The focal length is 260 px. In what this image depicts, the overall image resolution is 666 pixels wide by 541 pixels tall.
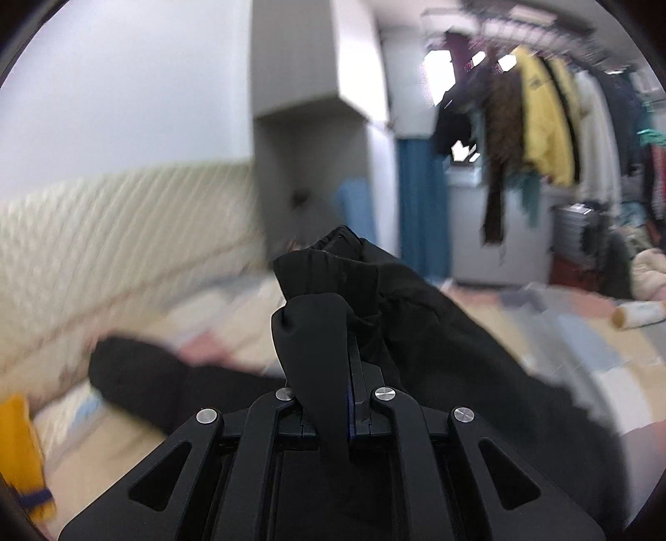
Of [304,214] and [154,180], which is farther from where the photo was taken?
[304,214]

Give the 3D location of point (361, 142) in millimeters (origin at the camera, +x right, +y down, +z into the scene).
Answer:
(155, -679, 1162)

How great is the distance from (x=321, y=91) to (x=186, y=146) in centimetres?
57.0

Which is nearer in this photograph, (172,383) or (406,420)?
(406,420)

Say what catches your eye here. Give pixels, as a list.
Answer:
- paper roll (637, 314)

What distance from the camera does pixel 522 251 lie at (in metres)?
1.680

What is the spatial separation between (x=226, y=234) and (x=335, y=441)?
0.939 metres

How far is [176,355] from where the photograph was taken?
0.379m

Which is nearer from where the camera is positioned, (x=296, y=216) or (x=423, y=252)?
(x=296, y=216)

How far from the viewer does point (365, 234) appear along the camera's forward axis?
42.02 inches

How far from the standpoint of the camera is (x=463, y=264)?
1.926 metres

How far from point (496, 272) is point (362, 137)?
61.48 inches

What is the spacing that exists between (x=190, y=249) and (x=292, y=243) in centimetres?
64.6

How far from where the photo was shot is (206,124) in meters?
0.841

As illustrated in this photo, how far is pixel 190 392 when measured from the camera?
0.977 feet

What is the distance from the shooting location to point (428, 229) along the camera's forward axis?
1.852 metres

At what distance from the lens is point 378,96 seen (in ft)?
3.854

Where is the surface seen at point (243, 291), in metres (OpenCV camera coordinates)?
(-0.241, 0.039, 0.685)
